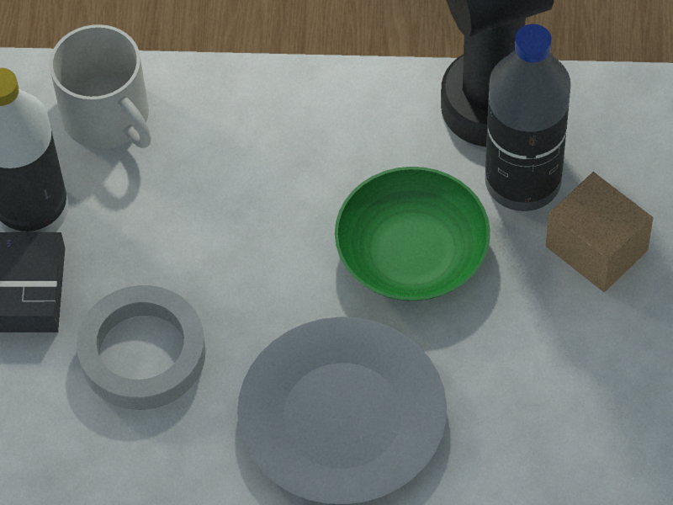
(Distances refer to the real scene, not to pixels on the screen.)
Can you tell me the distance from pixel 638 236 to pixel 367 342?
0.25 metres

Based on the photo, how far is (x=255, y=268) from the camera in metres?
2.15

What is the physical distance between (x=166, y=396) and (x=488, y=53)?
16.09 inches

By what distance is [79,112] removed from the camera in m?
2.17

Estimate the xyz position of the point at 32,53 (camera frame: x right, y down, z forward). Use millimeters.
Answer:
(-286, -187, 2278)

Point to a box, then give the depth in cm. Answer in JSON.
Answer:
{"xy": [598, 231], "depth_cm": 209.4}

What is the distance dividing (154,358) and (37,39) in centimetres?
115.2

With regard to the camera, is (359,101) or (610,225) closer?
(610,225)

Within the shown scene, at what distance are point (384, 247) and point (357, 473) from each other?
22.4cm

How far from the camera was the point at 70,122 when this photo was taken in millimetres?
2201

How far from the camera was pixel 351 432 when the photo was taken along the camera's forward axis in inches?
81.23

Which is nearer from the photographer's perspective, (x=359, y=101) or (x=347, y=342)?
(x=347, y=342)

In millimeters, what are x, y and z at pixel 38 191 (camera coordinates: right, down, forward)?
(-260, -53, 2112)

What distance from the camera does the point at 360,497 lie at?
2.02 m

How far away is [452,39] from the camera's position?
10.352ft

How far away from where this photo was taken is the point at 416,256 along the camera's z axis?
7.051 ft

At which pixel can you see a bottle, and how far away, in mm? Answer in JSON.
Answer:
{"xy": [527, 123], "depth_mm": 2052}

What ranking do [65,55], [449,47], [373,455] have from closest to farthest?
[373,455], [65,55], [449,47]

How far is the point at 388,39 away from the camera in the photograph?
10.359 ft
